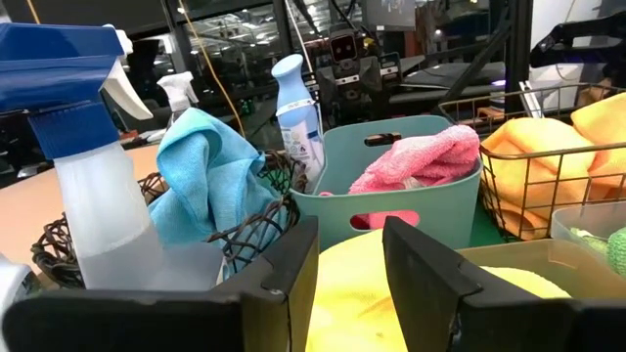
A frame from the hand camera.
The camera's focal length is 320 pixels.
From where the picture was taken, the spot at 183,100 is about 0.551 m away.
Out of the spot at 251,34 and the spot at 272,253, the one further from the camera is the spot at 251,34.
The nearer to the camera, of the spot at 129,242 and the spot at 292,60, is the spot at 129,242.
